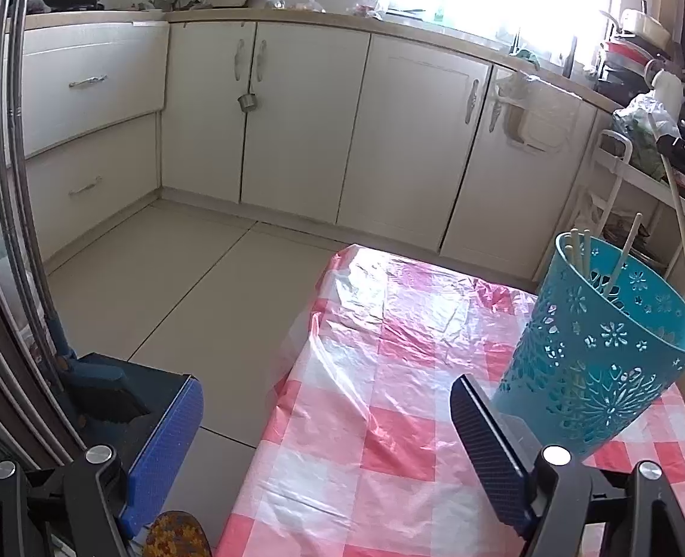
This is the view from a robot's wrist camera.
camera to the spot at pixel (252,13) distance pls
(in cm) A rough figure will do. Reply in plain English.
Answer:
Along the camera's viewing axis, the spot at pixel (252,13) is 92 centimetres out.
Is the spot at pixel (438,232) less than 200 centimetres away from where the picture was taken? (Y/N)
Answer:
Y
the camera and the spot at pixel (361,75) less than 64 centimetres apart? (Y/N)
Answer:
N
The spot at pixel (485,63) and the spot at pixel (412,228): which one is nearer to the camera? Reply in plain English.
Answer:
Between the spot at pixel (485,63) and the spot at pixel (412,228), the one that comes first in depth is the spot at pixel (485,63).
What's the range from the camera to the spot at pixel (209,541) in cm? A rough figure will do. Reply in plain English.
Answer:
From the viewpoint of this photo, the spot at pixel (209,541) is 48 centimetres away.
is the spot at pixel (621,443) closer than 50 centimetres to the camera
(Y/N)
Answer:
Y
Tell me how far it is between the spot at pixel (412,228) and the spot at pixel (438,232). (in cm) A rough figure will do. Reply in plain English.
Answer:
The 3D distance between the spot at pixel (412,228) and the spot at pixel (438,232) comes to 9 centimetres.
